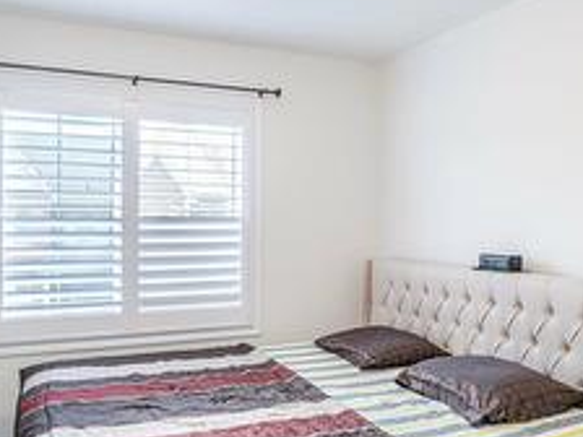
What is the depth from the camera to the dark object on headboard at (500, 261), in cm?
307.9
